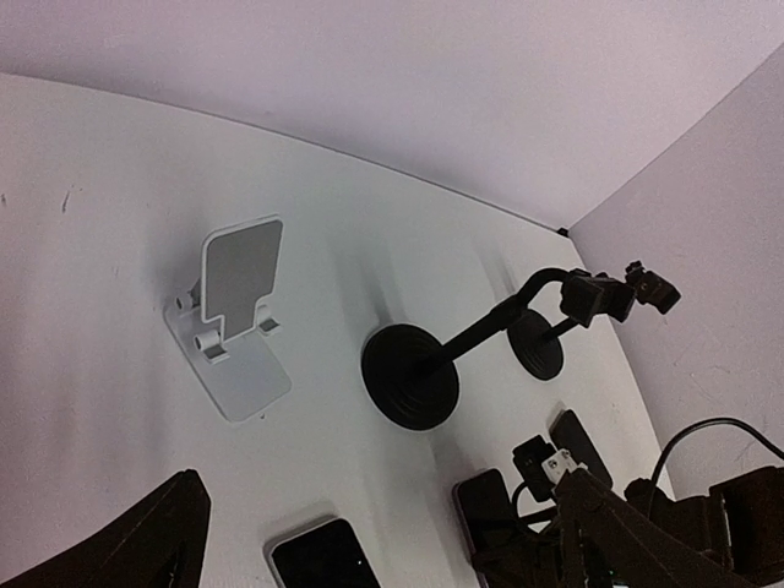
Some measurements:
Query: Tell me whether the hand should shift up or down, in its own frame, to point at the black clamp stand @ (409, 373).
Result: Down.
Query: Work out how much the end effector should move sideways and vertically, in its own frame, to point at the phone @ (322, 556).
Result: Left by 4.3 centimetres, then down by 20.5 centimetres.
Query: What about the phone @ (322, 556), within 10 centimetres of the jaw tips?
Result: No.
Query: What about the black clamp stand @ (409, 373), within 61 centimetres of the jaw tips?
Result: Yes.
